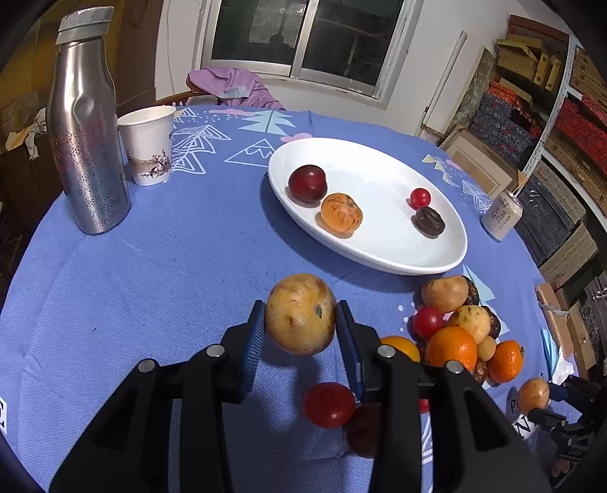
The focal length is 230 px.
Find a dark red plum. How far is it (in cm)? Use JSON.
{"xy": [308, 183], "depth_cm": 22.3}
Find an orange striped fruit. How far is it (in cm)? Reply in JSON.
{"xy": [341, 212], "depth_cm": 20.4}
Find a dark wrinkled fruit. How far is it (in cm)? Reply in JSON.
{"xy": [428, 222], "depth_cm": 24.9}
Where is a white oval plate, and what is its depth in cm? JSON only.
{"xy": [379, 258], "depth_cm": 17.0}
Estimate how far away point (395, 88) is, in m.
1.088
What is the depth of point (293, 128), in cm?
40.5
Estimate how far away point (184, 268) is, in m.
0.173
